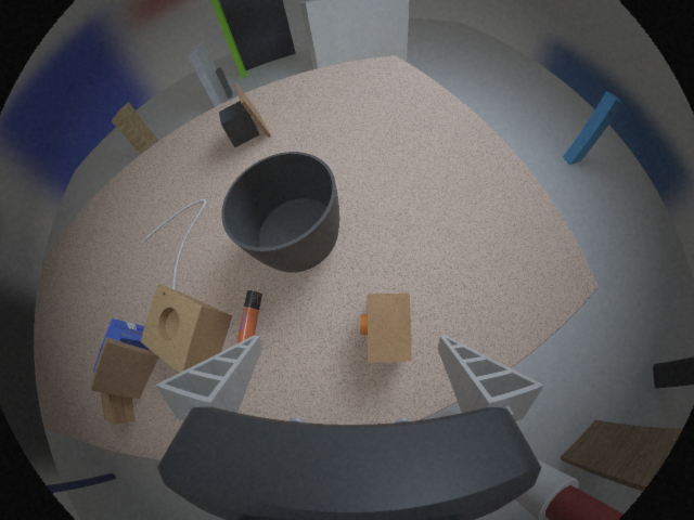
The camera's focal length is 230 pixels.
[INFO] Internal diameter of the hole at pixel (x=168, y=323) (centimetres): 4.1
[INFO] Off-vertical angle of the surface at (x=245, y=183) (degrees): 1
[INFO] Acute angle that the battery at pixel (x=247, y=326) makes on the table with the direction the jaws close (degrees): 83
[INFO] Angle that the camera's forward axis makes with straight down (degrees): 22
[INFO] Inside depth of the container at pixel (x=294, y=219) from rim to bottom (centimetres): 8.7
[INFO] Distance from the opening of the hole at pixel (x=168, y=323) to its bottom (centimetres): 1.4
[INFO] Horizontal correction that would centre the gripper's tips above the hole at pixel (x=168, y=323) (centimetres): 22.4
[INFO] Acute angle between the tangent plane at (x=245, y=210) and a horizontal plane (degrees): 86
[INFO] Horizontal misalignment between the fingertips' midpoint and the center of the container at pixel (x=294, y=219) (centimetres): 17.5
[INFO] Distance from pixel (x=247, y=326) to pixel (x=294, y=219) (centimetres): 16.2
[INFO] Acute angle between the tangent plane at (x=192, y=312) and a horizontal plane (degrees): 1
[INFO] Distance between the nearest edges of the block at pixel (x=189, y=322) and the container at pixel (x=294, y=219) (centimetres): 8.0
